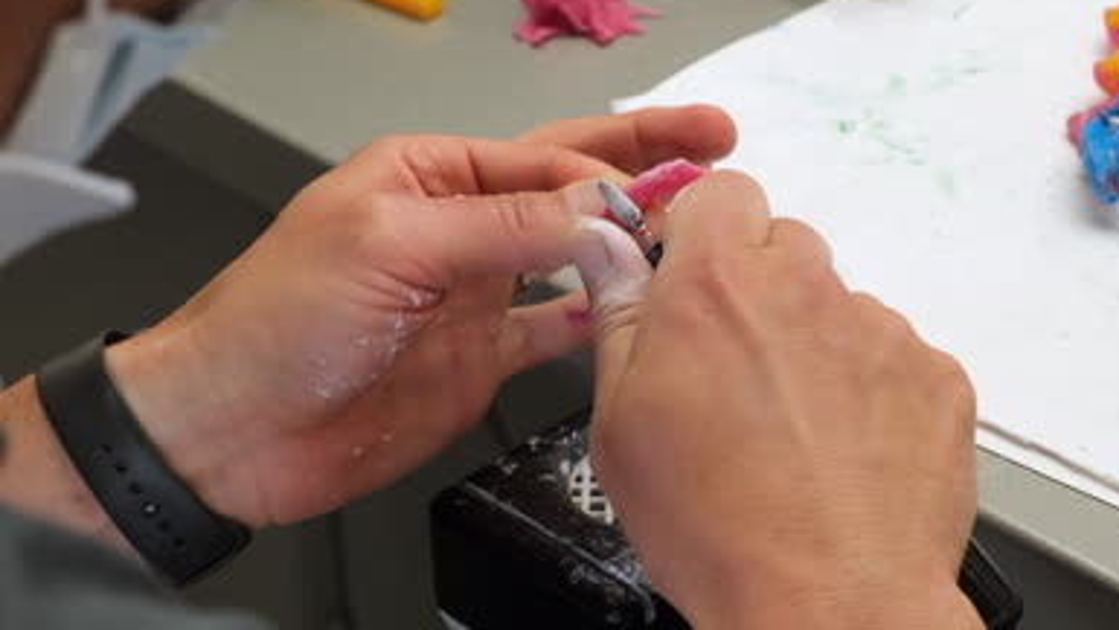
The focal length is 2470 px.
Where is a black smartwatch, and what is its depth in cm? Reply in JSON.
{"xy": [132, 468], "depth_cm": 68.3}
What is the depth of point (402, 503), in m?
0.884
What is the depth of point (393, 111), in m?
0.781
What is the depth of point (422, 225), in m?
0.664
